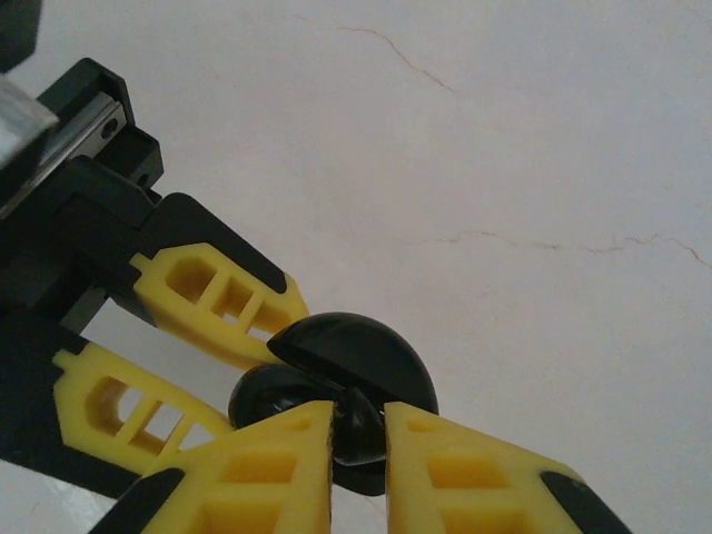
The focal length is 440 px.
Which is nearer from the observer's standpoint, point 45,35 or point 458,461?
point 458,461

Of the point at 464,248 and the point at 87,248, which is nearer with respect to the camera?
the point at 87,248

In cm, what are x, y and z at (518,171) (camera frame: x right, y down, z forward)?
(10.7, -6.1, 28.2)

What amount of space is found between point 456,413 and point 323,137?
0.588ft

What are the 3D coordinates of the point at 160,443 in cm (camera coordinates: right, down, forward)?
(-4.5, 4.1, 10.1)

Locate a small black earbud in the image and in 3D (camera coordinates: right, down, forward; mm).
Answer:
[356,421], at (1, 34, 95)

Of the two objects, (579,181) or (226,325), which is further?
(579,181)

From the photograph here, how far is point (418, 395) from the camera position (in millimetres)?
105

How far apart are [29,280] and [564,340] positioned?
0.253 m

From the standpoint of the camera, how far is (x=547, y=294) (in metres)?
0.260

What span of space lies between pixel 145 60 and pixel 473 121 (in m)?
0.213

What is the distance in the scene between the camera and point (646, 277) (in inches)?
10.68

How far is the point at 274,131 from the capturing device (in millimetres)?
268

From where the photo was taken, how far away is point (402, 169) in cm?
27.2

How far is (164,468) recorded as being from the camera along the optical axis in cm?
6.4

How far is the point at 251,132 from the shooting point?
10.49 inches

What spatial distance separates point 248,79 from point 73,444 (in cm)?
24.5

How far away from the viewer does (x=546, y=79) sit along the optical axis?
0.307 metres
